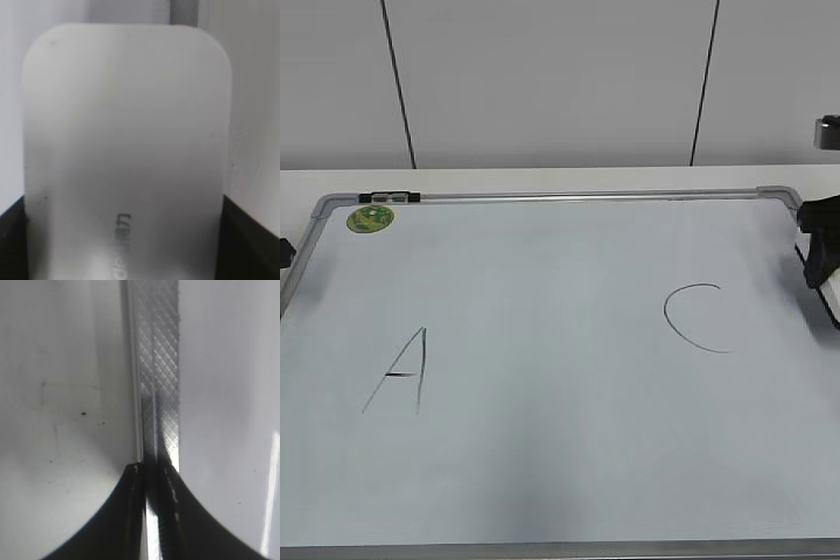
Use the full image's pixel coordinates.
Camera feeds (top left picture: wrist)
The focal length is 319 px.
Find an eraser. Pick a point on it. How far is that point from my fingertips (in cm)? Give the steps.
Where the fingertips would meet: at (120, 211), depth ≈ 12.1 cm
Eraser: at (122, 142), depth ≈ 9.5 cm
Forward = object depth - fingertip depth = 9.5 - 12.1 = -2.6 cm
Right of the fingertips ≈ 0.1 cm
Down from the fingertips ≈ -2.6 cm
Distance = √(forward² + right² + down²) = √((-2.6)² + 0.1² + (-2.6)²) = 3.7 cm
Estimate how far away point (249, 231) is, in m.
0.088
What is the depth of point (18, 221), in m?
0.093
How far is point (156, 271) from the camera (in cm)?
10.3
